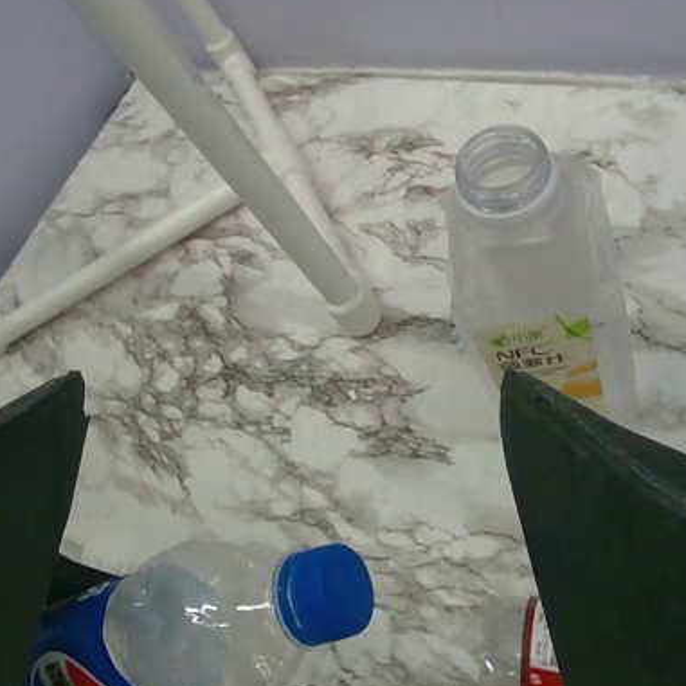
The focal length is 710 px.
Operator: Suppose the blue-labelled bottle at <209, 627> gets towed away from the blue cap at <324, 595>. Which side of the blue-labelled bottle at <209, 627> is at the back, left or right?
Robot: right
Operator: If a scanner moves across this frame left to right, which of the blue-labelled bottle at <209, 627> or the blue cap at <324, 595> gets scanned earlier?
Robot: the blue-labelled bottle
